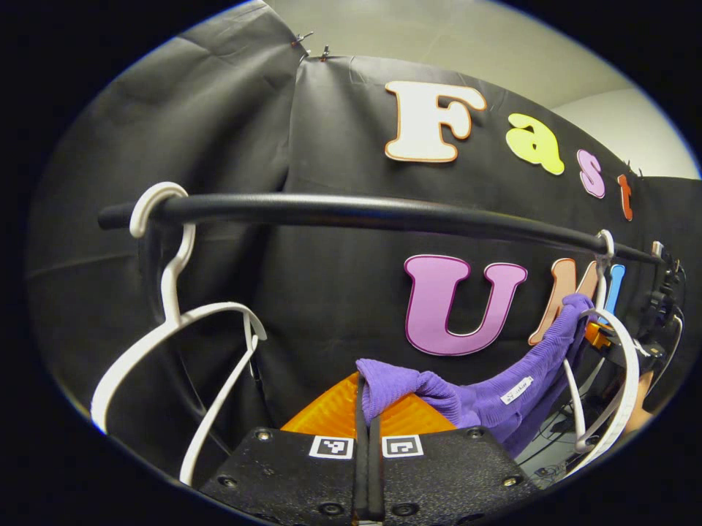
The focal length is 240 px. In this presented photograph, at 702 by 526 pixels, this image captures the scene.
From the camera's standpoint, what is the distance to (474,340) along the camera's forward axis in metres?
0.498

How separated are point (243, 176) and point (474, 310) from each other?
583 mm

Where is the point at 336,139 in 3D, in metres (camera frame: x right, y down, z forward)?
(-0.037, -0.320, 0.464)

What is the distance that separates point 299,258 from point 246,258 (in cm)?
11.2

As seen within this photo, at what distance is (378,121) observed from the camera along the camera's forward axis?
0.467 metres

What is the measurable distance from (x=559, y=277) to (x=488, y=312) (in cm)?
24.1

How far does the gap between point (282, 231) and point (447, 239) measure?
13.74 inches

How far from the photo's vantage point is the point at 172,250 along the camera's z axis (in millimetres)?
233

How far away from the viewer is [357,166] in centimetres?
47.7

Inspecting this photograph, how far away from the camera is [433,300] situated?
0.494 m

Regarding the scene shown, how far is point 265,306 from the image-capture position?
0.459 meters

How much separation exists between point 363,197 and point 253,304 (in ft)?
1.397

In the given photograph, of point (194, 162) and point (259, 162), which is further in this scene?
point (259, 162)

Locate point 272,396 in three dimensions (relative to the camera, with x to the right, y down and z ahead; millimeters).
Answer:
(-206, 380, 480)

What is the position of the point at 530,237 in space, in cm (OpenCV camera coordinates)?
(11.2, -1.9, 11.5)

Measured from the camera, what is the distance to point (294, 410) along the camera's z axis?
478 millimetres

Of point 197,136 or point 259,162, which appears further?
point 259,162

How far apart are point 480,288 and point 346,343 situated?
0.341 m

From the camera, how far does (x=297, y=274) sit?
0.469 meters

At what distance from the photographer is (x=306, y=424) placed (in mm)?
75

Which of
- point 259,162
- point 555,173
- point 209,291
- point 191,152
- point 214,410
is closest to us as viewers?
point 214,410

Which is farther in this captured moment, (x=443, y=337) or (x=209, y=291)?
(x=443, y=337)

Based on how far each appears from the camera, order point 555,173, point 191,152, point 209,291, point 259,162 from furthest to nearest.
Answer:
point 555,173 → point 259,162 → point 209,291 → point 191,152
